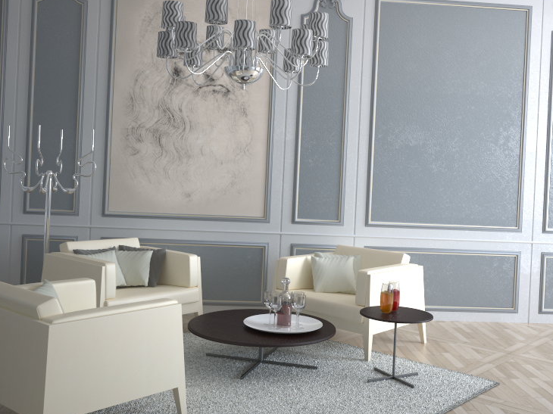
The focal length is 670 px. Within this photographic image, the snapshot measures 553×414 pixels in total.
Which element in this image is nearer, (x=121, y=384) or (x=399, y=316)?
(x=121, y=384)

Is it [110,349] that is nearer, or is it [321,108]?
[110,349]

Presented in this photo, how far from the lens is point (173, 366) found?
10.2 ft

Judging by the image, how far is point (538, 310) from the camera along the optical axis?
18.0 ft

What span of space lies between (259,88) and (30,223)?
6.67ft

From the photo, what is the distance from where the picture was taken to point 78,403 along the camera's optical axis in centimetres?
274

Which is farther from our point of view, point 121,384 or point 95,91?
point 95,91

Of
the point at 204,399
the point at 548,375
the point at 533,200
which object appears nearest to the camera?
the point at 204,399

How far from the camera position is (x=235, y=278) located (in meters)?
5.32

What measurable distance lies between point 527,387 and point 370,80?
2.59 metres

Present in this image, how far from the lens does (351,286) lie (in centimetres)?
472

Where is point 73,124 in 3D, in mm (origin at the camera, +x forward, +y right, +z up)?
(5173, -1553, 635)

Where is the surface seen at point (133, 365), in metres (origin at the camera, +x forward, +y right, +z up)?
(2.93, -0.61, -0.68)

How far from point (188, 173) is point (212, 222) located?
42 centimetres

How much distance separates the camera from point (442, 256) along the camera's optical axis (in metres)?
5.41

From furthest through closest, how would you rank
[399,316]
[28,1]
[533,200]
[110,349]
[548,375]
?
[533,200] → [28,1] → [548,375] → [399,316] → [110,349]

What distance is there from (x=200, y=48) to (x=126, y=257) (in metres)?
1.55

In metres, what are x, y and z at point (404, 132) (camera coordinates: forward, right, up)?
(5.33, 1.02, 0.60)

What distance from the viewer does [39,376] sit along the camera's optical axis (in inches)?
105

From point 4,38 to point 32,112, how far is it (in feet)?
1.96

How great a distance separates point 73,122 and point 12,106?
470 millimetres

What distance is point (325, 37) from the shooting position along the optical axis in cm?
378

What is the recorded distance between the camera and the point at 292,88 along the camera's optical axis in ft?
17.2
